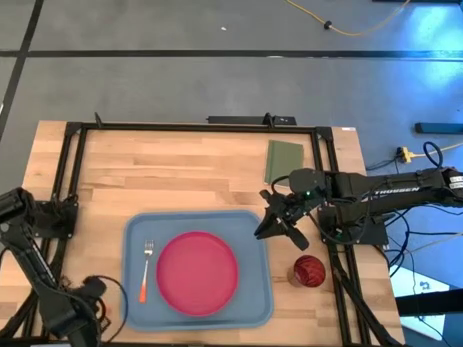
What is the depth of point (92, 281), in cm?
82.3
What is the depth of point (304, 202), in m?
0.785
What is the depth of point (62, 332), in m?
0.680
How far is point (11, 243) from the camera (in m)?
0.616
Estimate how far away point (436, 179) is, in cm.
69.8
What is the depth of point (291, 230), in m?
0.761
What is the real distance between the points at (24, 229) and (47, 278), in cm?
10.9
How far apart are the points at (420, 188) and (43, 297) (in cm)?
84.3
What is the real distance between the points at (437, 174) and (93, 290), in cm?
85.6
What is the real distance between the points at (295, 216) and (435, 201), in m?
0.325
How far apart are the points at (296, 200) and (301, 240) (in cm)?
10.3
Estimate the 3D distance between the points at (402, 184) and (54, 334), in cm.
83.0
